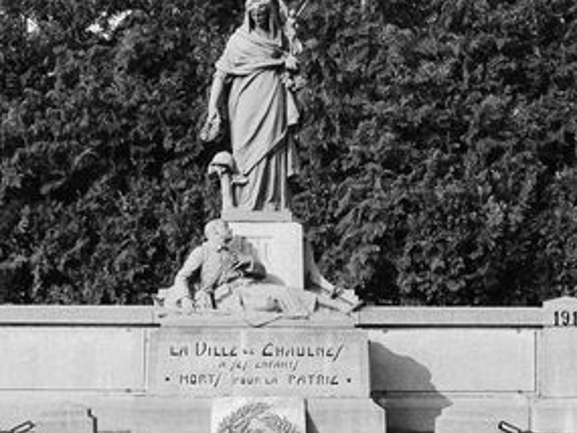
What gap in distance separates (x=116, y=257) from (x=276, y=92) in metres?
6.19

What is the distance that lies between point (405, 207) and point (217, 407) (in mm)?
9995

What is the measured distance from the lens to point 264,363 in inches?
822

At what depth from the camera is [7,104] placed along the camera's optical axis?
2811 centimetres

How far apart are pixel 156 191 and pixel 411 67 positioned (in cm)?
432

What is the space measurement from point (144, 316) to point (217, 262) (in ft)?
3.77

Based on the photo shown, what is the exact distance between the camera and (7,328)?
2212 centimetres

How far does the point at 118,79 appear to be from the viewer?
2839cm

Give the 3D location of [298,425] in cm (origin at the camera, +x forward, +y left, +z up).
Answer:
(1836, -10, -205)

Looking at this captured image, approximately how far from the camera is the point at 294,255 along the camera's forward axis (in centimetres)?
2200

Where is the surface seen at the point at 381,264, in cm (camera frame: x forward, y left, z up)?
(2782, -138, -70)

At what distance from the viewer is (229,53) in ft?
74.6

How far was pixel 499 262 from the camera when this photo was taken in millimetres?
27858

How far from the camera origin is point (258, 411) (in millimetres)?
18281

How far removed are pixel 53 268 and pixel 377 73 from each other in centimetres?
572

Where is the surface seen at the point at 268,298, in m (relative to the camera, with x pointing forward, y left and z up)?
(21.33, 0.23, -0.93)

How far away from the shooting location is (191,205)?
2793cm

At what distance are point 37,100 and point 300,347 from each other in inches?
352
